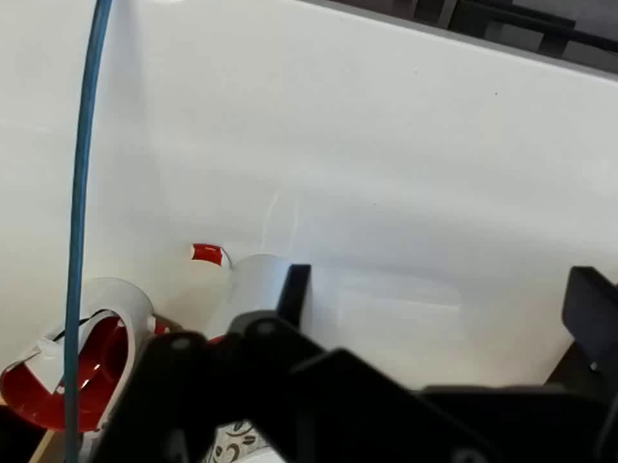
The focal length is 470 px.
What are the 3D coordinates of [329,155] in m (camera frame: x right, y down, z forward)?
(0.017, -0.061, 0.383)

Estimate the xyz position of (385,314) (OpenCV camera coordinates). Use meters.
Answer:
(0.077, 0.083, 0.469)

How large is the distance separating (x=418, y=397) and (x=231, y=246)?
1.201 feet

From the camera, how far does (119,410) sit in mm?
90

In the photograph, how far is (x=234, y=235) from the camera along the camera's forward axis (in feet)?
1.414

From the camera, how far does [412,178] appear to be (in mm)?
387

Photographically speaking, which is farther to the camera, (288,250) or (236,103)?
(288,250)

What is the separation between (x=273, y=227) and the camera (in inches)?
16.69

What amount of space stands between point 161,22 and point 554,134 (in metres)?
0.303

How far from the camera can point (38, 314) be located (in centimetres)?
49.7

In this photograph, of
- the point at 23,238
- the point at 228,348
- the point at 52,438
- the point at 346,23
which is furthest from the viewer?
the point at 52,438

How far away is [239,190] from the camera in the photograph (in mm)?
406

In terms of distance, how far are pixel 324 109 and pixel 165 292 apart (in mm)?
243

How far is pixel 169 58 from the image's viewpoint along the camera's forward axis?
0.352 metres

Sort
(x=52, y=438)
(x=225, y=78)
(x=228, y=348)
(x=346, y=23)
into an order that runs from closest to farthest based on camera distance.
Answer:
(x=228, y=348) < (x=346, y=23) < (x=225, y=78) < (x=52, y=438)

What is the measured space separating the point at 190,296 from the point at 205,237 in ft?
0.243

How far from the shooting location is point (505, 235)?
0.410m

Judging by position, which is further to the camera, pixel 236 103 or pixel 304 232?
pixel 304 232

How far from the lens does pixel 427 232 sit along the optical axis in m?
0.414

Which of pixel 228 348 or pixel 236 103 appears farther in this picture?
pixel 236 103

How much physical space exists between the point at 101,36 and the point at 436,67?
23.1 centimetres

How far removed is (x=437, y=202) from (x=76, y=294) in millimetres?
289

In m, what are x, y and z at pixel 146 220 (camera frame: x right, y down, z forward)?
(-0.142, -0.010, 0.429)
